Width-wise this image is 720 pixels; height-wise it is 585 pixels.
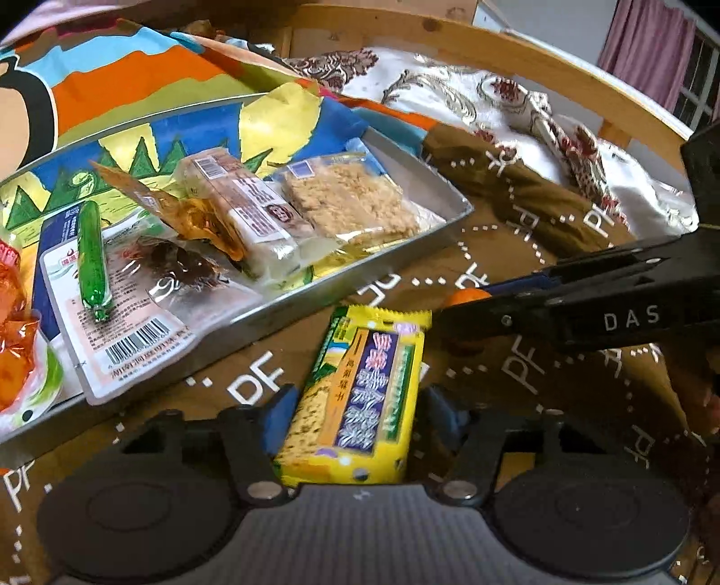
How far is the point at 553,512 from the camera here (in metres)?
0.047

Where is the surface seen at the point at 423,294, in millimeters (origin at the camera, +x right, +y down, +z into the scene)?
(39, -12, 211)

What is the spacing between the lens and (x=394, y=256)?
0.644 feet

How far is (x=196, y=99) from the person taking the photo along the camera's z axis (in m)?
0.286

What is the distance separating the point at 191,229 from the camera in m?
0.156

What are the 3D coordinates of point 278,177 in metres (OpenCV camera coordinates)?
(-0.065, -0.104, 0.238)

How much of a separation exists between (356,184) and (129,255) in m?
0.171

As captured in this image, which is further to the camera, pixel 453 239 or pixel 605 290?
pixel 453 239

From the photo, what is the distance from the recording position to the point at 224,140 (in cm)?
27.9

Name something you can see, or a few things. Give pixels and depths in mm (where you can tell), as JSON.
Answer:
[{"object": "yellow snack pack", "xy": [356, 396], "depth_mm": 139}, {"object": "tangerine", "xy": [468, 295]}, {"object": "silver tray", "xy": [330, 283], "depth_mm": 172}, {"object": "green sausage stick", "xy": [92, 261], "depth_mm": 130}]

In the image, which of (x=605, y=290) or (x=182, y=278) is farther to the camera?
(x=182, y=278)

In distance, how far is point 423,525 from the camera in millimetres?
50

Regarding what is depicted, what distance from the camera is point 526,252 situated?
25.7 cm

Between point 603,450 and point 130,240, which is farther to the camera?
point 130,240

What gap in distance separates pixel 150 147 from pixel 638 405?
1.479 ft

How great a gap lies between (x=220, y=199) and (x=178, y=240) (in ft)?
0.128

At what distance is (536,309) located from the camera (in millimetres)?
110

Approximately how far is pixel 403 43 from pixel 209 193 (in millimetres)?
447
